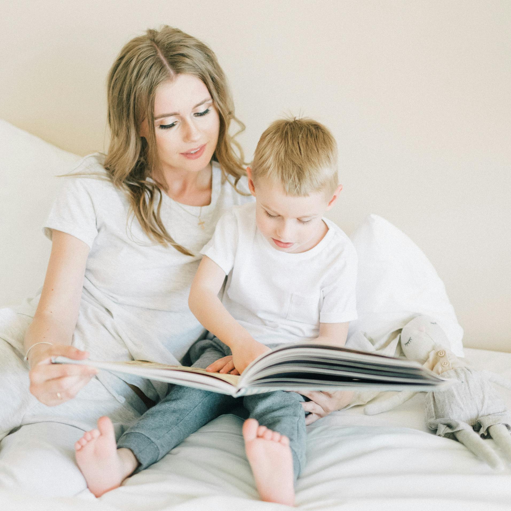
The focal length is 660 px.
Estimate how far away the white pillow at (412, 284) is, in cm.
140.9
